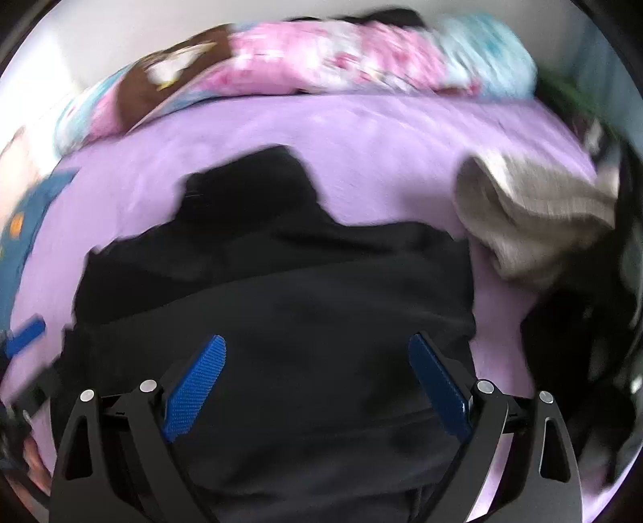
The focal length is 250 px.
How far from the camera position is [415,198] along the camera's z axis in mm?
328

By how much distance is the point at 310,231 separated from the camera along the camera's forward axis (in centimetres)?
25.4

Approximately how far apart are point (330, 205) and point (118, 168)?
643mm

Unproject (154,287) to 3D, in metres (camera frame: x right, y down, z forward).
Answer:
(-0.200, 0.021, 0.266)

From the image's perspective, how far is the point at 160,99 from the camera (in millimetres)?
485

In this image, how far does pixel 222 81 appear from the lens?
1.619 feet

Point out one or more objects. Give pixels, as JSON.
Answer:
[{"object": "beige knit", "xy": [521, 226]}, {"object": "black garment", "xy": [281, 322]}]

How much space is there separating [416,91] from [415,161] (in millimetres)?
334

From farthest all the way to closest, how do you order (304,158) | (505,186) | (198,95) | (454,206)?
(198,95), (304,158), (454,206), (505,186)

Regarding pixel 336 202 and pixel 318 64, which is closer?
pixel 336 202

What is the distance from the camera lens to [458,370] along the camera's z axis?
7.7 centimetres

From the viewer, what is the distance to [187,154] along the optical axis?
46.3cm

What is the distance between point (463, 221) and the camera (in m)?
0.28

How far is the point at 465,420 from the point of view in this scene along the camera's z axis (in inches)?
2.25

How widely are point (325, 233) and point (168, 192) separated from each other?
354mm

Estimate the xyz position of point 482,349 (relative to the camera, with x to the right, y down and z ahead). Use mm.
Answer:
(186, 87, 221)

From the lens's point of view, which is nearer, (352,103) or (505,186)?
(505,186)

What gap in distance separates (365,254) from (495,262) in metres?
0.17
